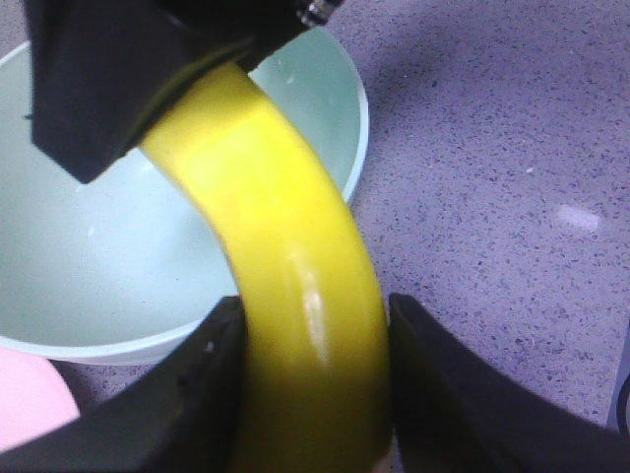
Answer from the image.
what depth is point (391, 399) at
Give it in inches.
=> 4.2in.
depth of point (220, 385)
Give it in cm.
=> 8.4cm.
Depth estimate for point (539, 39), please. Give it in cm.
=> 36.1cm.
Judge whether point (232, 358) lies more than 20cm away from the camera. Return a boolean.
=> False
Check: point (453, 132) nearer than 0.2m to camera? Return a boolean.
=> False
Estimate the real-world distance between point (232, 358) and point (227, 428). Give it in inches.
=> 0.5in.
